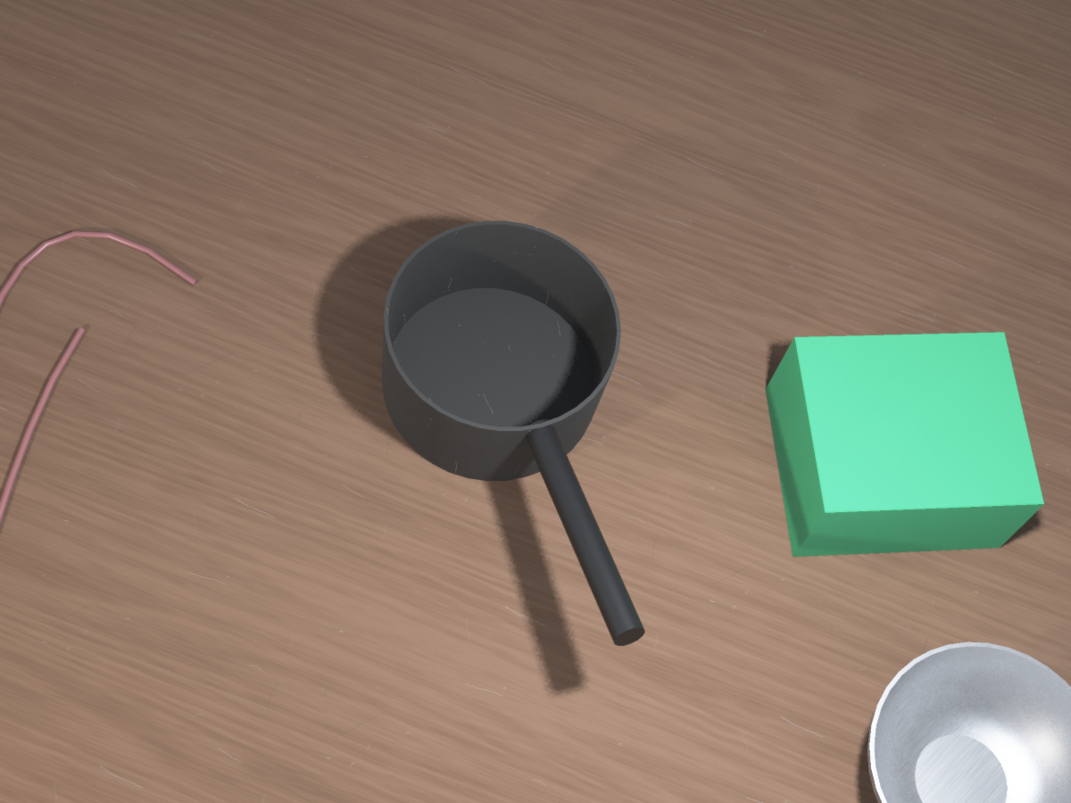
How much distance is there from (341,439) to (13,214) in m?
0.313

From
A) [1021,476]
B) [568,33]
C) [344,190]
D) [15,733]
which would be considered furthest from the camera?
[568,33]

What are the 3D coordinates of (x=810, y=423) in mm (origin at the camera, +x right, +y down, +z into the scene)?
(196, 16, 1224)

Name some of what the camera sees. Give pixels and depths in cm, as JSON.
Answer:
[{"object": "box", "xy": [900, 443], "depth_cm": 122.5}]

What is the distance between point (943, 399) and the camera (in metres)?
1.246

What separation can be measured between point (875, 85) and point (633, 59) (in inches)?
8.30

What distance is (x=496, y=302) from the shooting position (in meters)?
1.333

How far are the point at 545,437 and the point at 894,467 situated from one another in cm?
25.0

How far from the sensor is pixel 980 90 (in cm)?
148.7

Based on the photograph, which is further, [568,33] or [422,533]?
[568,33]

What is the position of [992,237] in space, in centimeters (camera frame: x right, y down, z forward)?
(37.9, -13.6, 142.2)

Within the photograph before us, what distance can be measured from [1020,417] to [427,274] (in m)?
0.447

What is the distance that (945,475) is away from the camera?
1.219 meters

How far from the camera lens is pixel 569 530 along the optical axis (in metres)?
1.150

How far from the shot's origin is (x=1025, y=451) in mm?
1235

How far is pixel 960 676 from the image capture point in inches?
48.00

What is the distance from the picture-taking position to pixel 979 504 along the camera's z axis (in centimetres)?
121.2

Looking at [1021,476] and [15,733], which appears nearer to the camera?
[15,733]
